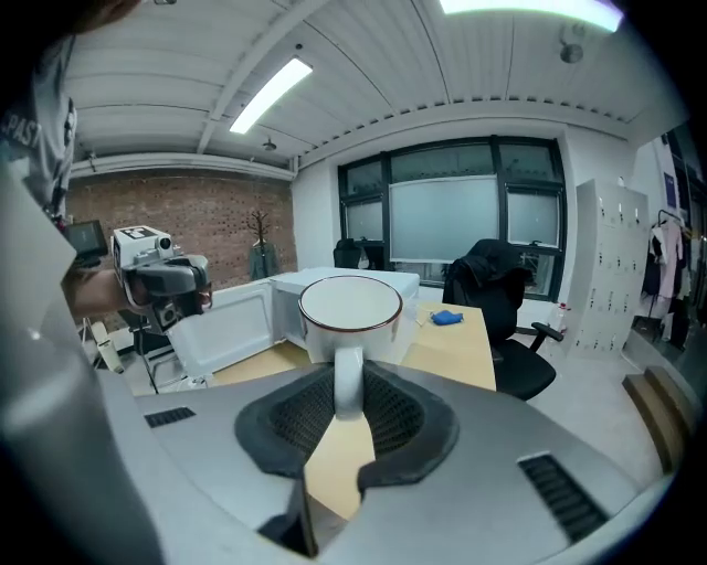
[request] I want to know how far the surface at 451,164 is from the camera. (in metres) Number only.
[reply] 2.01
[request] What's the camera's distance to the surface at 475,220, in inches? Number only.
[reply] 79
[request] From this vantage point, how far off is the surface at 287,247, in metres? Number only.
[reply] 3.49
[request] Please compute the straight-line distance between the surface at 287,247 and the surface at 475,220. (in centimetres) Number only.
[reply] 350
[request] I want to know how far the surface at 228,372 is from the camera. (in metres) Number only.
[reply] 0.44
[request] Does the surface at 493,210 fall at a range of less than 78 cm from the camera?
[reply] no
